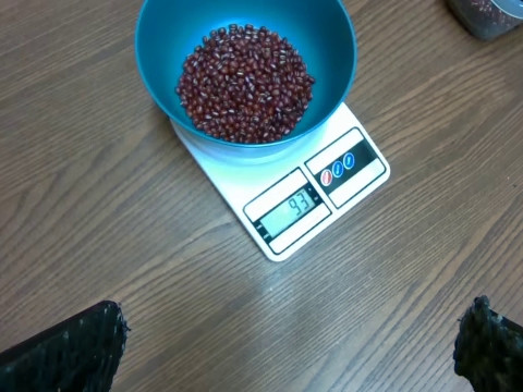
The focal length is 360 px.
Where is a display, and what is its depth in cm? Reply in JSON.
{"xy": [300, 203], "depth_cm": 33.2}
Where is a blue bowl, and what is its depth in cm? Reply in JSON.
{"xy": [177, 21], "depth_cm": 29.2}
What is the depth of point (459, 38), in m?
0.416
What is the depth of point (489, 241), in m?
0.371
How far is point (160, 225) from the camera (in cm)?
32.8
